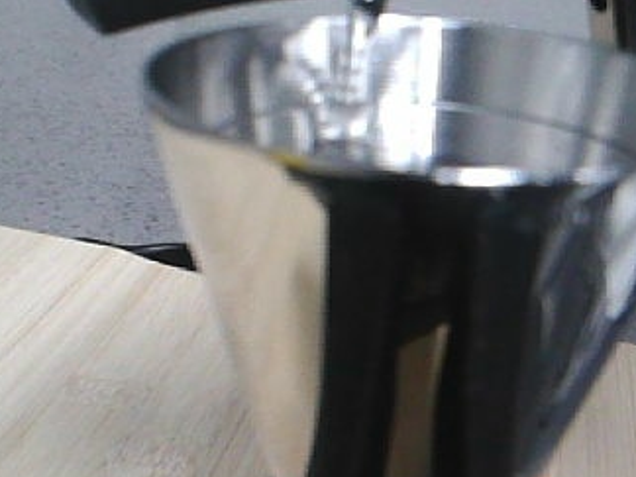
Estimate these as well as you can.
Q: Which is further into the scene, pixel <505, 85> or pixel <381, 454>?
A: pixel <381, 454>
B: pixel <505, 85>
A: B
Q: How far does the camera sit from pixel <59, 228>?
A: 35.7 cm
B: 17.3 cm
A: A
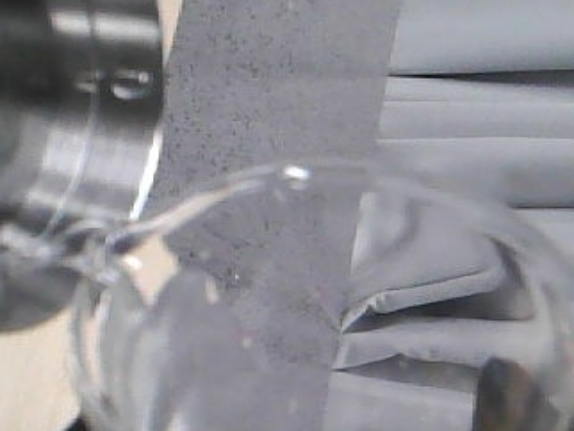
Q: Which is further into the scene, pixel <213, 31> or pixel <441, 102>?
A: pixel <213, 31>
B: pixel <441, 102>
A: B
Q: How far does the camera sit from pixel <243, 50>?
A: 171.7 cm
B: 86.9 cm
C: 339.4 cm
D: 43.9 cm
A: D
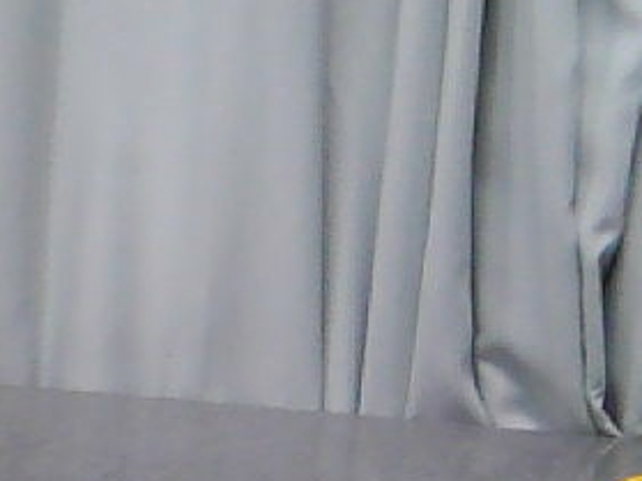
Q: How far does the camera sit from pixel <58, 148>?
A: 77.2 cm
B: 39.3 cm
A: A
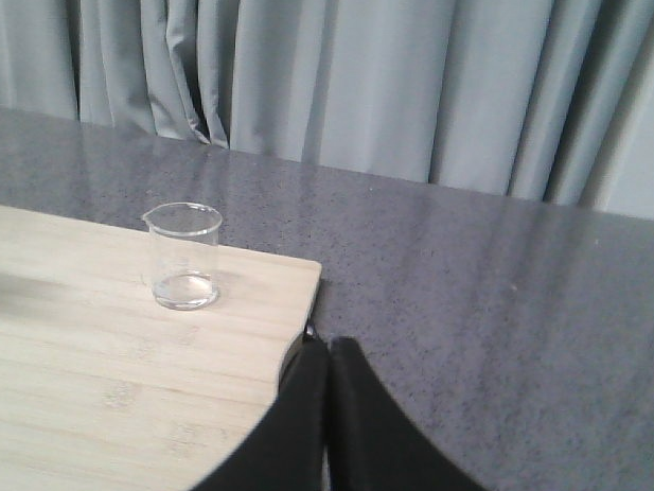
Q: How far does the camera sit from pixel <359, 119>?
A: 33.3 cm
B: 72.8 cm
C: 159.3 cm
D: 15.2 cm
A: B
